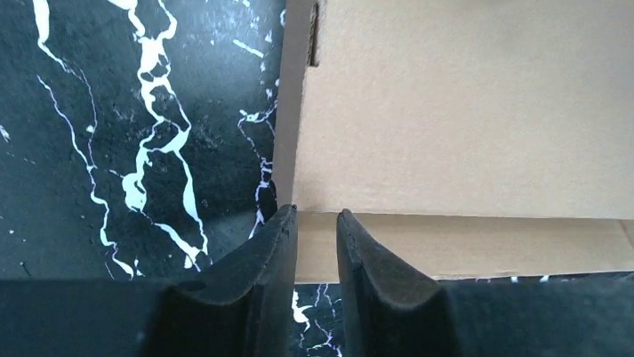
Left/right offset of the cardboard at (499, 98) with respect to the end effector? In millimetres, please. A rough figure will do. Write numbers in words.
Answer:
Ninety-four millimetres to the right
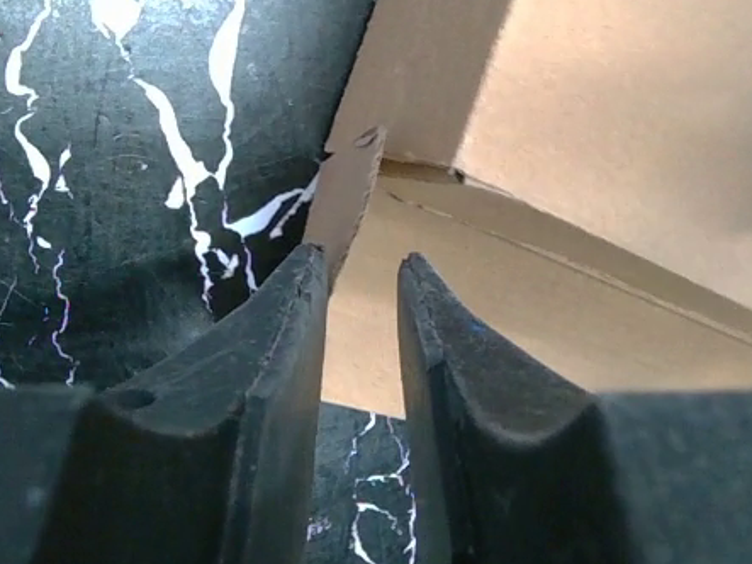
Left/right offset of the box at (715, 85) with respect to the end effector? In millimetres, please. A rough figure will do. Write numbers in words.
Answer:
Eighty-five millimetres to the right
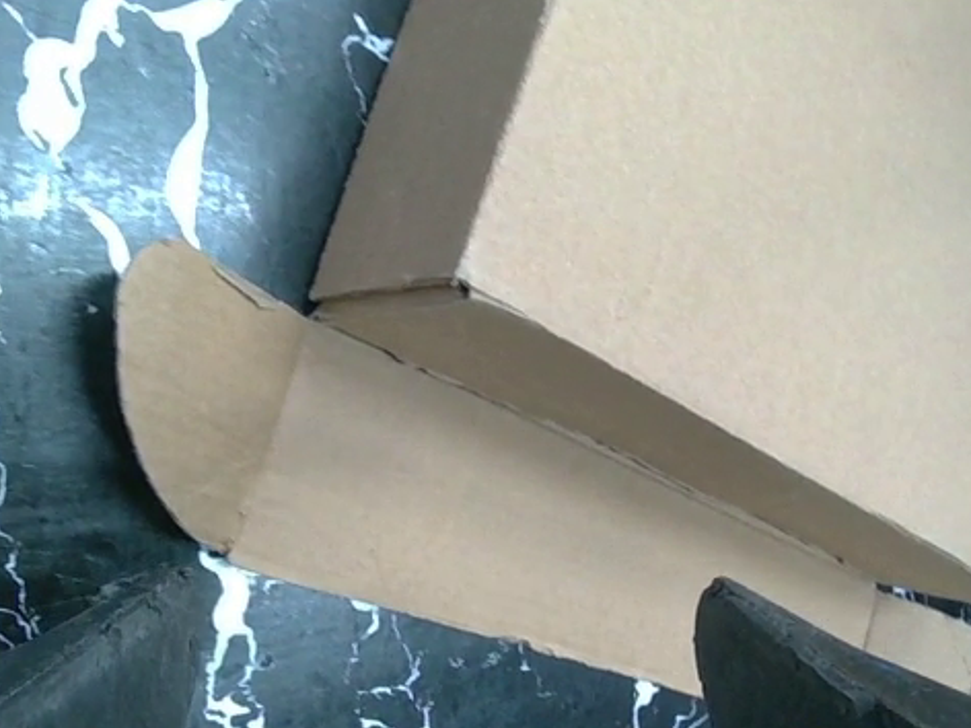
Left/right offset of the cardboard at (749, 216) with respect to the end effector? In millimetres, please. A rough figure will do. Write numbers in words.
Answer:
Sixty-four millimetres to the right
